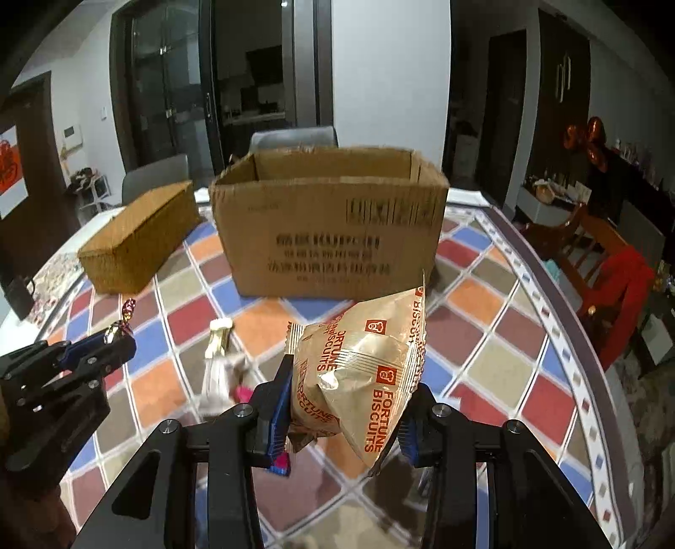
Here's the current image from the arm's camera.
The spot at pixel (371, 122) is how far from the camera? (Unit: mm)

1134mm

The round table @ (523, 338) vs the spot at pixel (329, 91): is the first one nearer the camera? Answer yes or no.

yes

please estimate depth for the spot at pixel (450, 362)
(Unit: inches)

9.7in

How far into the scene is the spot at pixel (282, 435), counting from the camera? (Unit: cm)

7.6cm

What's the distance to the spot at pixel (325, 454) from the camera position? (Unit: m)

0.183m

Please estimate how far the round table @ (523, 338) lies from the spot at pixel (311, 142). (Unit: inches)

39.4in

